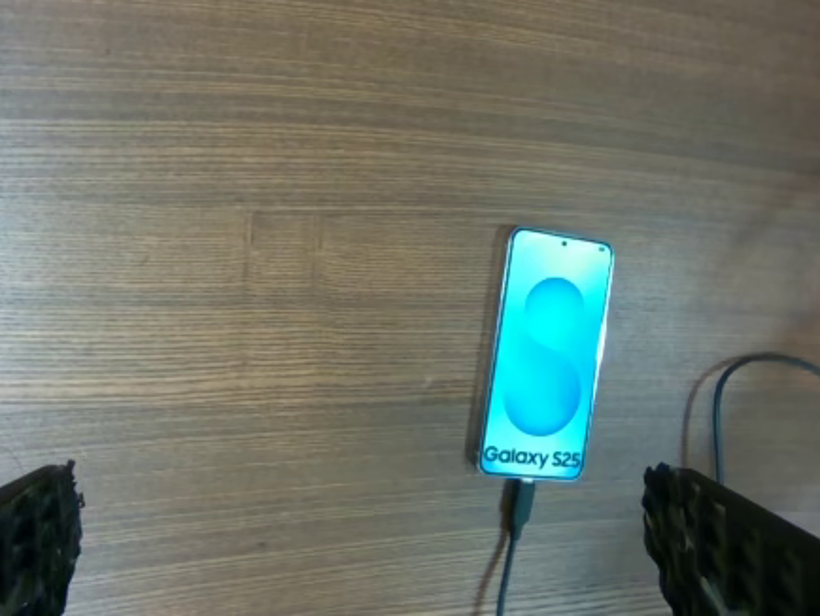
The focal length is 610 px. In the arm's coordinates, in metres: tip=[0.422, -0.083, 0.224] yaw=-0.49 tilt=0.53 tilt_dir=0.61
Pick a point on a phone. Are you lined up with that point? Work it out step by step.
Phone: at (548, 342)
Spot straight below the gripper: (256, 342)
Gap right in the picture ≈ 0.171 m
Gap up in the picture ≈ -0.002 m
Picture right, in the arm's axes = (cos(yaw), sin(yaw)) = (cos(-0.49), sin(-0.49)) = (0.882, -0.471)
Picture up, in the arm's axes = (-sin(yaw), cos(yaw)) = (0.471, 0.882)
Move = gap right × picture right + gap up × picture up = 0.171 × (0.882, -0.471) + (-0.002) × (0.471, 0.882) = (0.150, -0.082) m
Goal = tip + move = (0.422, -0.083) + (0.150, -0.082) = (0.572, -0.165) m
Distance to move = √(0.150² + (-0.082)²) = 0.171 m
Lined up (within 0.02 m)? 0.171 ≥ 0.02, so no
